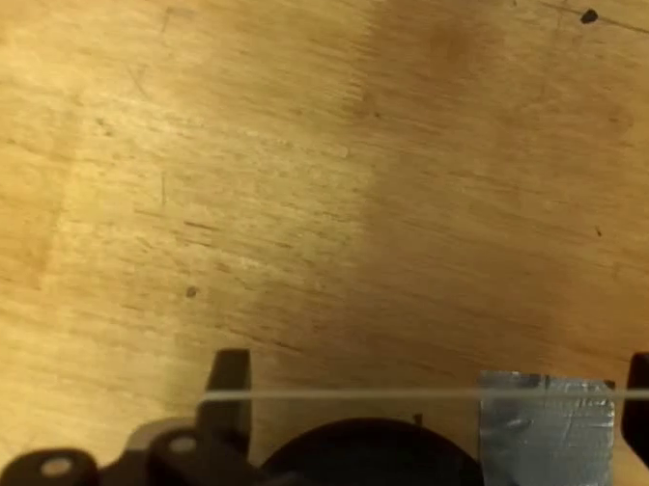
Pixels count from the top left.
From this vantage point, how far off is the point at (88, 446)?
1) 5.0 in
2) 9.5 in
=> 2
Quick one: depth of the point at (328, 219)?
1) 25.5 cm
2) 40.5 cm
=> 1
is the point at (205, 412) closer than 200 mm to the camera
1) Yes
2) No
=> 1
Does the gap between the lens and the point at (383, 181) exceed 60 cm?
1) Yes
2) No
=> 2
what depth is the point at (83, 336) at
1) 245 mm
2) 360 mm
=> 1
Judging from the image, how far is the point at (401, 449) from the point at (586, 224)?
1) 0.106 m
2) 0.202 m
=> 1
